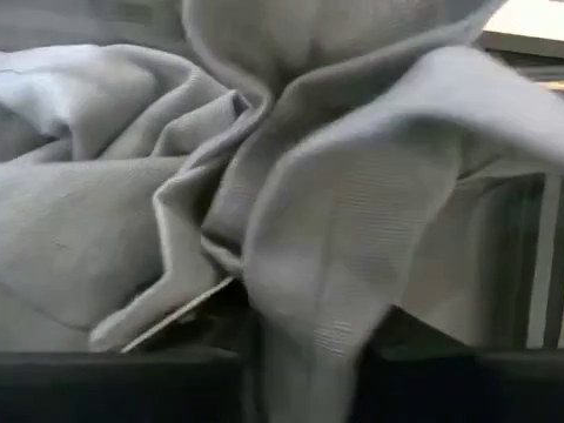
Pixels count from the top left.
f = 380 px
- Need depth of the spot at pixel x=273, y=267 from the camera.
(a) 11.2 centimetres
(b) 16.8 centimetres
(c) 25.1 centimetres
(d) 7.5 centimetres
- d
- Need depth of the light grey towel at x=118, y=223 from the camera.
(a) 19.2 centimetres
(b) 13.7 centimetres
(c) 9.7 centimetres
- c
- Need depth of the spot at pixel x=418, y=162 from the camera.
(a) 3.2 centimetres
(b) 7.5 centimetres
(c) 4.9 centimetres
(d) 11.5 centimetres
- b
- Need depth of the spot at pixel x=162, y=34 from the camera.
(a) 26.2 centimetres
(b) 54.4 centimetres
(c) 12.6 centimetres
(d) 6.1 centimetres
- c
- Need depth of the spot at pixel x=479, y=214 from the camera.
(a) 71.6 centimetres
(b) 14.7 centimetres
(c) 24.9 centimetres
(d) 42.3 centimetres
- b
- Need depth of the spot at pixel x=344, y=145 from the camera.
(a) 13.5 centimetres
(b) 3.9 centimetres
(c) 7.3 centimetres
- c
